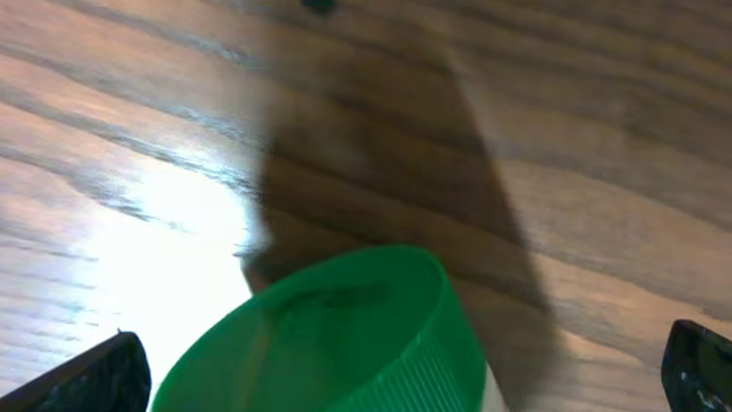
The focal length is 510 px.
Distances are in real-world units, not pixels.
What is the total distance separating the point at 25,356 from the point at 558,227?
0.503ft

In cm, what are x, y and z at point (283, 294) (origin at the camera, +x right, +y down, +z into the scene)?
(-2.1, 2.2, 13.1)

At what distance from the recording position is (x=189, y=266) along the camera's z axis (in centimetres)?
14.2

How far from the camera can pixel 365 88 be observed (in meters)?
0.128

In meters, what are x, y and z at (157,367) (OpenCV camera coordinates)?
(-0.059, 0.046, 0.151)

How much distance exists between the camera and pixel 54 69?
0.416 feet

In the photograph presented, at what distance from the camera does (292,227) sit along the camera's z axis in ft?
0.455

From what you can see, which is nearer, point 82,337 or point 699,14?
point 699,14

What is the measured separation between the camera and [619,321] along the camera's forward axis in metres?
0.147

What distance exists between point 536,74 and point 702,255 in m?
0.073

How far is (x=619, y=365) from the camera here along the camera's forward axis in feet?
0.496

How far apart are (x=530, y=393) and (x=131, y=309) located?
0.118m

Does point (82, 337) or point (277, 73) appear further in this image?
point (82, 337)

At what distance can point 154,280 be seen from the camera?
0.143m

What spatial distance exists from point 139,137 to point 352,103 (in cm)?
5.5

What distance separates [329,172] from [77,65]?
6.6 centimetres

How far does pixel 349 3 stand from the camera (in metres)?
0.122

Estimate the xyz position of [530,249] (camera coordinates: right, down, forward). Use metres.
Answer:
(0.046, 0.012, 0.141)

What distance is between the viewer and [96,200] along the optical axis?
13.6 centimetres

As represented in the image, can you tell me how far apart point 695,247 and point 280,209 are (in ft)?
0.386

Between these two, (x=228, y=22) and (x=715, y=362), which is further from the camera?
(x=228, y=22)

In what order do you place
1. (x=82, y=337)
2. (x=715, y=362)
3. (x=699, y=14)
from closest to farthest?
(x=715, y=362)
(x=699, y=14)
(x=82, y=337)

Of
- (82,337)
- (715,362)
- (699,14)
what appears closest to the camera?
(715,362)
